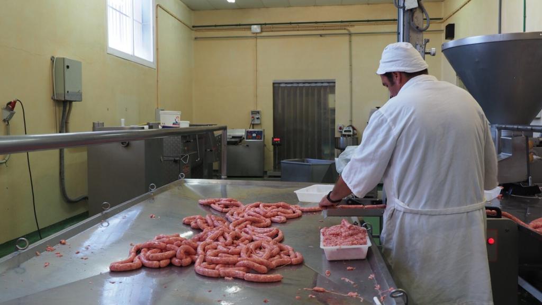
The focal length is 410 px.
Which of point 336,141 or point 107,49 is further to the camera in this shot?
point 336,141

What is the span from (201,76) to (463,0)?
16.2ft

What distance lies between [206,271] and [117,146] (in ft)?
10.5

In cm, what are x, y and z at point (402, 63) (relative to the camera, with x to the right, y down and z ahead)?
(55, -37, 171)

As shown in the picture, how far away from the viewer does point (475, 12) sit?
6078 mm

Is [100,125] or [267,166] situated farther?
[267,166]

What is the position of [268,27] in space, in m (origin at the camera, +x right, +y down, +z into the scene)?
(-0.06, -2.47, 8.05)

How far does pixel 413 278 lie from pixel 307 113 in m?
6.59

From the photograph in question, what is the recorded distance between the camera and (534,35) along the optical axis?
8.41 feet

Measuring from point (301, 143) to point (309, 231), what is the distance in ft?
20.6

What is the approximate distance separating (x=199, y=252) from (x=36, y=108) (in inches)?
129

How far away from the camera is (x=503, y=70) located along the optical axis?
2672 millimetres

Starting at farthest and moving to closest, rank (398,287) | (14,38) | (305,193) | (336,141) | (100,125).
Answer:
(336,141) > (100,125) > (14,38) > (305,193) > (398,287)

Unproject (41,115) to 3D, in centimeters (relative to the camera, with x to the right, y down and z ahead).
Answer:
(-229, -37, 404)

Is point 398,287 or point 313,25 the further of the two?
point 313,25

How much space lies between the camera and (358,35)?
786 centimetres

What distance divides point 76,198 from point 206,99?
13.6ft

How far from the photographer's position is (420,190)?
159cm

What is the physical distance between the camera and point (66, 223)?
4461 mm

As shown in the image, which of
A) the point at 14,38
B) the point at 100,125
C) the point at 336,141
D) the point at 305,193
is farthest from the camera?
the point at 336,141

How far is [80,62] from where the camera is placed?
4422 millimetres

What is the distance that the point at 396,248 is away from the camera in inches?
65.1

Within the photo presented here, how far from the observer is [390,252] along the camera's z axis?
1.71 m
